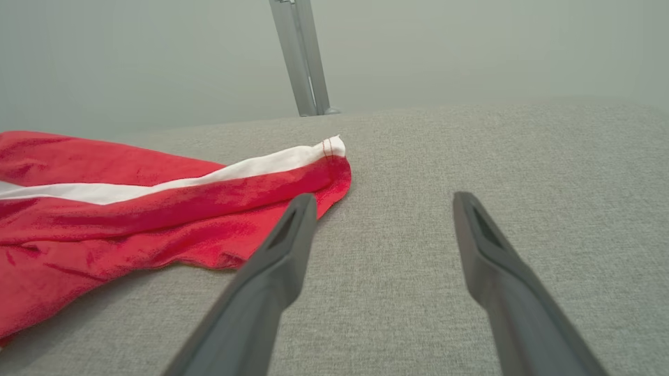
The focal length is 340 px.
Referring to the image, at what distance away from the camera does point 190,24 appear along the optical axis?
63.9 cm

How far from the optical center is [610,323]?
0.540 feet

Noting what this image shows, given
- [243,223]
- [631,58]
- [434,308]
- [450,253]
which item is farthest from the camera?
[631,58]

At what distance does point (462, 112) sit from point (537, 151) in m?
0.107

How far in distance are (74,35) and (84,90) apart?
11.1 cm

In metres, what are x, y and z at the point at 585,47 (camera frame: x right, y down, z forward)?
(0.450, -0.254, 0.560)

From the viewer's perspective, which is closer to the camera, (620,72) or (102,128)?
(620,72)

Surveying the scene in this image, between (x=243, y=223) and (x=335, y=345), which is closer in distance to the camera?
(x=335, y=345)

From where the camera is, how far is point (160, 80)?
0.708 metres

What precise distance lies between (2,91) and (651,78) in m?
1.314

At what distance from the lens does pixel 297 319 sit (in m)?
0.197

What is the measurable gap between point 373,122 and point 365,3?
320 millimetres

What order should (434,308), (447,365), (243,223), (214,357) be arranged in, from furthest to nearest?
(243,223), (434,308), (447,365), (214,357)

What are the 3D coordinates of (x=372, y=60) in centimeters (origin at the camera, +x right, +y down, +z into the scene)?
(7.1, -23.9, 63.3)

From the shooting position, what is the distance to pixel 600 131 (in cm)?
30.1

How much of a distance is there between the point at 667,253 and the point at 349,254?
19.7cm

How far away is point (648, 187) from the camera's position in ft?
0.767

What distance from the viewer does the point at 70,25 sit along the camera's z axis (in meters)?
0.670

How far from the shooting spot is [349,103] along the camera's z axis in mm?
688

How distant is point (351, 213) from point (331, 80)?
47.1 centimetres

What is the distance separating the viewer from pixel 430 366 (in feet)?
0.548

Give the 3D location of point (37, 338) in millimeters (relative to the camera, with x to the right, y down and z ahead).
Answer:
(-176, 89, 218)

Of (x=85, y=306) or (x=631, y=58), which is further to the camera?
(x=631, y=58)
